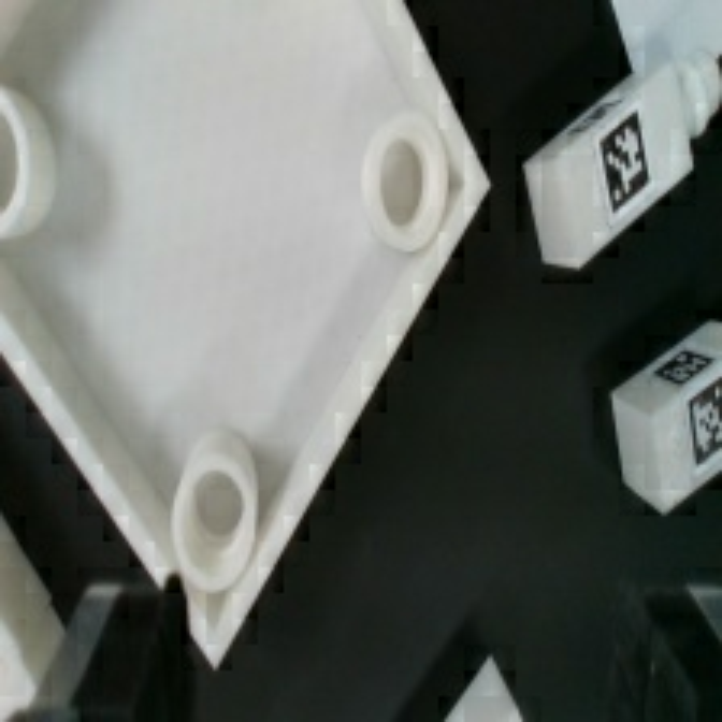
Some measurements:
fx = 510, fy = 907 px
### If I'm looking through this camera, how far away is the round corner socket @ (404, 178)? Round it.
Approximately 9in.

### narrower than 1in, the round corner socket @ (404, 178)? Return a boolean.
False

